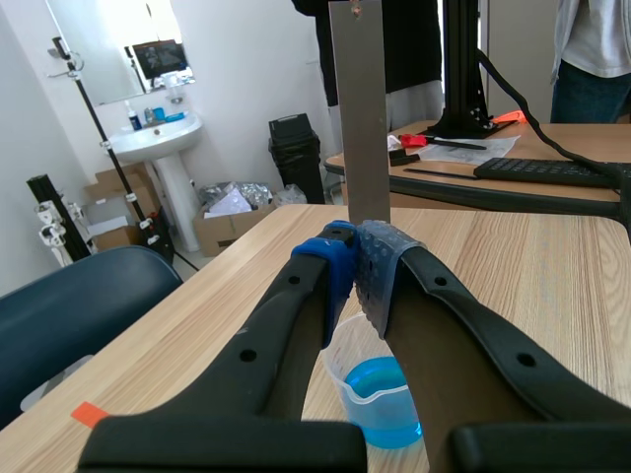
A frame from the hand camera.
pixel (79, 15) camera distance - 2208 millimetres.
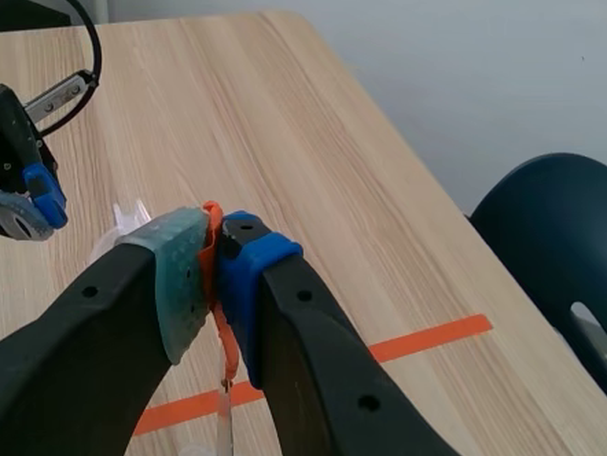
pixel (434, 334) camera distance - 546 millimetres.
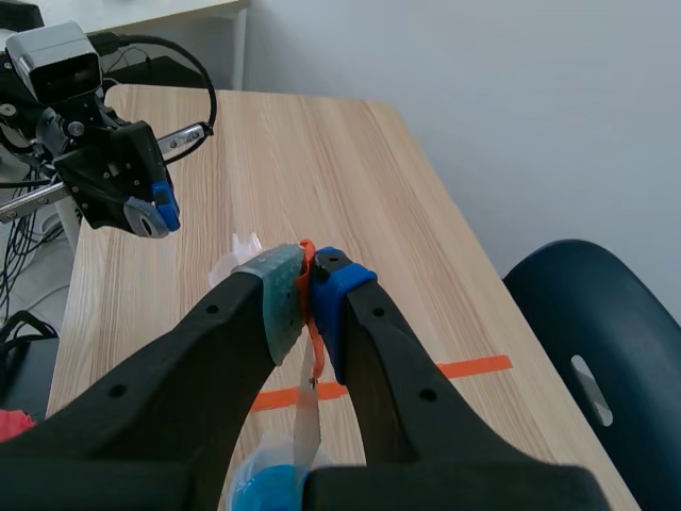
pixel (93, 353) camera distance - 447 millimetres.
